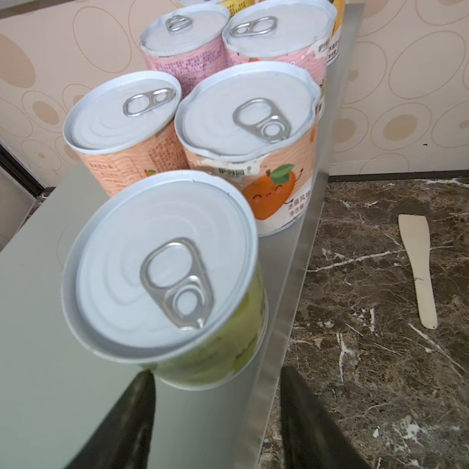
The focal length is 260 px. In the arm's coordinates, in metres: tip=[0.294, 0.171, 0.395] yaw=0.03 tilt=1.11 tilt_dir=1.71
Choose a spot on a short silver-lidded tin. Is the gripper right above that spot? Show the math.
Short silver-lidded tin: at (163, 300)
Where the gripper would land: (231, 394)
Gap right in the picture ~ -0.011 m
Gap up in the picture ~ 0.019 m
Picture right, in the arm's axes = (cos(yaw), sin(yaw)) = (cos(0.03), sin(0.03)) = (1.000, 0.030)
Picture up, in the arm's axes = (-sin(yaw), cos(yaw)) = (-0.030, 1.000)
Move = gap right * picture right + gap up * picture up = -0.011 * (1.000, 0.030) + 0.019 * (-0.030, 1.000) = (-0.012, 0.019) m
Goal = tip + move = (0.294, 0.171) + (-0.012, 0.019) = (0.282, 0.190) m
Distance to move = sqrt((-0.012)**2 + 0.019**2) = 0.022 m
Lined up (within 0.02 m)? 0.022 >= 0.02, so no
